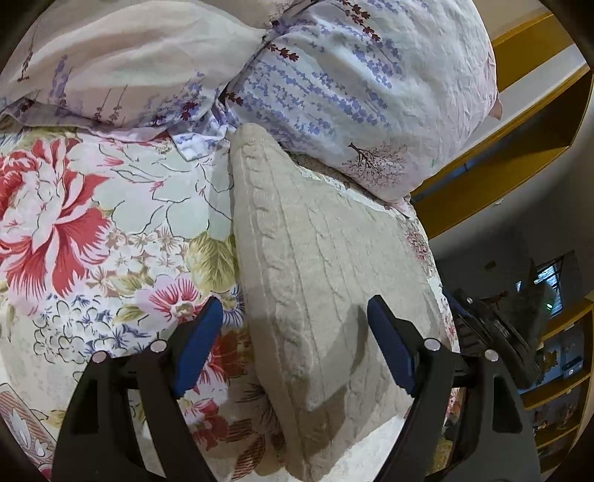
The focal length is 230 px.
Query: Find how much deeper pixel (219, 105) is than pixel (208, 379) in this image.
Result: 7.7 centimetres
Query: Find a pillow and give the pixel. Write 'unknown' for anything that's not in the picture.
Result: (353, 85)
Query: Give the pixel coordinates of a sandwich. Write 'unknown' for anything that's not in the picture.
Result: unknown
Query: Say the depth of pixel (392, 114).
Result: 22.3 centimetres
